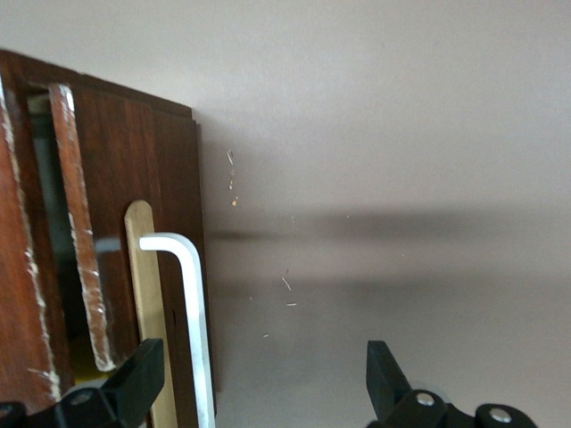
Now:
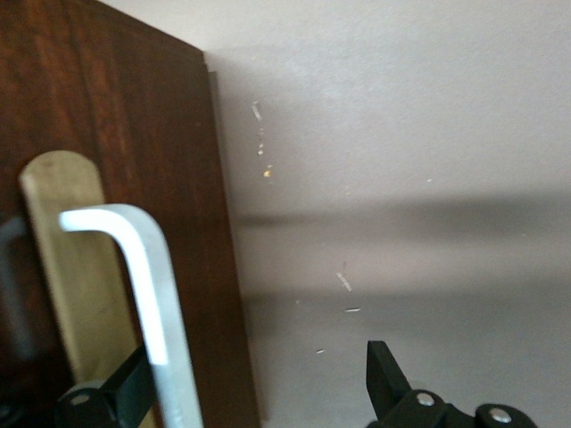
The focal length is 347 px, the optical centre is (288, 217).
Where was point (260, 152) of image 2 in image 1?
[230, 187]
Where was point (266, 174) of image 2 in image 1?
[233, 203]
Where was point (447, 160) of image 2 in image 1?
[359, 203]
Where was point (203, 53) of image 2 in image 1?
[191, 109]
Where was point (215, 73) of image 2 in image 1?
[199, 125]
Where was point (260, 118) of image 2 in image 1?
[232, 162]
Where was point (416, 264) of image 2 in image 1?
[336, 272]
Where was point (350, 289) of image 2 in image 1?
[290, 289]
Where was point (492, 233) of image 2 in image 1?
[384, 253]
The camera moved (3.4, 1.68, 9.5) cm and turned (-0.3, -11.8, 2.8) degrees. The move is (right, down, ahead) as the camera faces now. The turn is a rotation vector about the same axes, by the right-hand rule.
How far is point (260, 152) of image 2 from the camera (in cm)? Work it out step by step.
In image 1: (230, 187)
Lens distortion: small
Without the rotation = (230, 187) rotated by (0.3, 11.8, -2.8) degrees = (301, 187)
Parallax in x = 301 − 260 = 41 px
Pixels from centre = 301 − 288 = 13 px
Depth = (focal length × move right − pixels from centre × move ahead) ÷ parallax = (347 × 3.4 − 13 × 9.5) ÷ 41 = (1179.8 − 123.5) ÷ 41 = 1056.3 ÷ 41 = 25.8 cm
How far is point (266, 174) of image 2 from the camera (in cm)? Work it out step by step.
In image 1: (233, 203)
Lens distortion: small
Without the rotation = (233, 203) rotated by (0.3, 11.8, -2.8) degrees = (304, 202)
Parallax in x = 304 − 266 = 38 px
Pixels from centre = 304 − 288 = 16 px
Depth = (focal length × move right − pixels from centre × move ahead) ÷ parallax = (347 × 3.4 − 16 × 9.5) ÷ 38 = (1179.8 − 152) ÷ 38 = 1027.8 ÷ 38 = 27.0 cm
